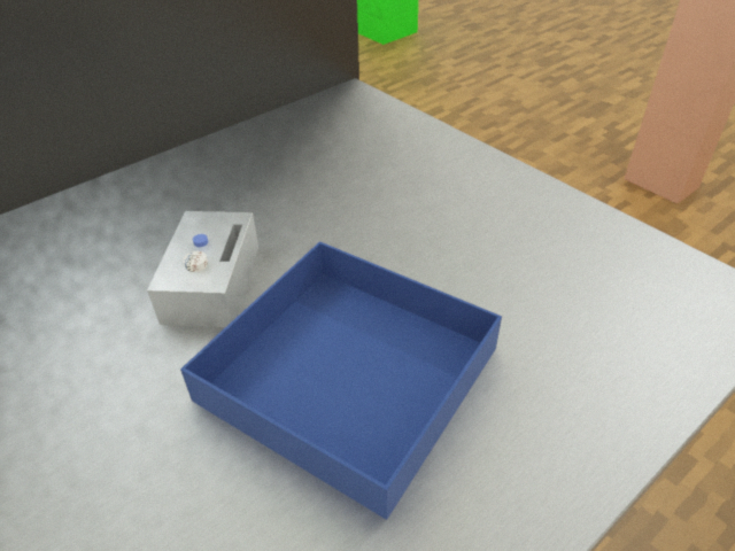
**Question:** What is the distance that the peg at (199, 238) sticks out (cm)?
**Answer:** 0.7

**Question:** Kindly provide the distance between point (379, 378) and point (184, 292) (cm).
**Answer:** 26.9

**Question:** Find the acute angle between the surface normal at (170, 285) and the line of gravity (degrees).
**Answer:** 2

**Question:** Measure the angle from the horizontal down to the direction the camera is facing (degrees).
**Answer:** 42

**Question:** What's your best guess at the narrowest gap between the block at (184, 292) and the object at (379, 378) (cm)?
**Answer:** 3.8

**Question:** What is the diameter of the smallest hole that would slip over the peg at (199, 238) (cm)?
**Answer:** 2.0

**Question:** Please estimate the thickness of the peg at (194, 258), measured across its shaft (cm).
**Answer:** 3.0

